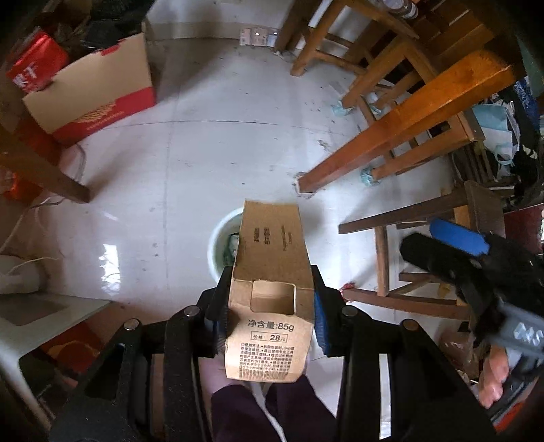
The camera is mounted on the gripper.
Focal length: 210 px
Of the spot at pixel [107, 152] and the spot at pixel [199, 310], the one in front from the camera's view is the spot at pixel [199, 310].
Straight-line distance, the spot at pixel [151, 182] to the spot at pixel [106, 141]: 0.226 meters.
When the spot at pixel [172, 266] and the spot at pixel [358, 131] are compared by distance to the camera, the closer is the spot at pixel [172, 266].
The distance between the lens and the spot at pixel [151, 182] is 0.490 meters.
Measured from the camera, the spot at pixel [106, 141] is 0.454 meters away.
